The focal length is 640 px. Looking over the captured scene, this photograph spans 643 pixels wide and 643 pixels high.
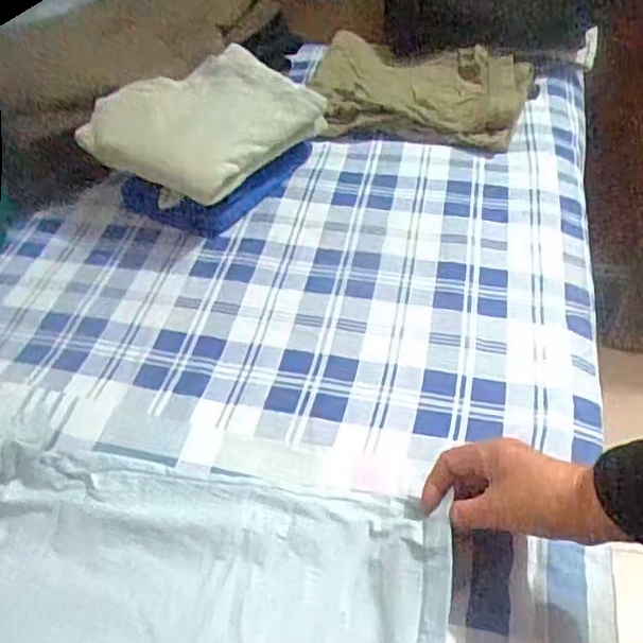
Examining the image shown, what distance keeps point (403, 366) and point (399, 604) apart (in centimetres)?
24.8

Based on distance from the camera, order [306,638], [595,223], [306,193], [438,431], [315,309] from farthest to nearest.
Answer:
[595,223]
[306,193]
[315,309]
[438,431]
[306,638]

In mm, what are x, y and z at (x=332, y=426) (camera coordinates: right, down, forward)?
(11, 99, 605)

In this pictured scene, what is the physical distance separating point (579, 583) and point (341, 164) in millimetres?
628

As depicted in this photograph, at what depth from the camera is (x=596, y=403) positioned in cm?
62.8

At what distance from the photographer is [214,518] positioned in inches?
21.18

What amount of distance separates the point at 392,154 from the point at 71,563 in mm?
659

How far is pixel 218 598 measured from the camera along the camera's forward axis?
483 mm

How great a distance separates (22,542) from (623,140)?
3.744 ft

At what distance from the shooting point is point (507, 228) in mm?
792

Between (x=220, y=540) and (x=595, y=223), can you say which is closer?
(x=220, y=540)

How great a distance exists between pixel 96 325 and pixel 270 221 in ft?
0.83

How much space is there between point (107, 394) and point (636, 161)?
3.459ft

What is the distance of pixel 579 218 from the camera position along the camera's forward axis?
814 millimetres

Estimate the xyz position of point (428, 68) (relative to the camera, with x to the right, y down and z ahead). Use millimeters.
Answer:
(166, -393, 998)

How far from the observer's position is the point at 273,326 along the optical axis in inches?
27.66

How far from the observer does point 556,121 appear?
0.97 meters

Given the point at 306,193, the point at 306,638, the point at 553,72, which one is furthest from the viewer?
the point at 553,72

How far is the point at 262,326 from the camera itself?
702 millimetres

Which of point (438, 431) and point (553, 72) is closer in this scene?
point (438, 431)

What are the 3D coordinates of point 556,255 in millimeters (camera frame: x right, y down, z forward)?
(275, -78, 752)

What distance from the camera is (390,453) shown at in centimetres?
57.6

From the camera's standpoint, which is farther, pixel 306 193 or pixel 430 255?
pixel 306 193
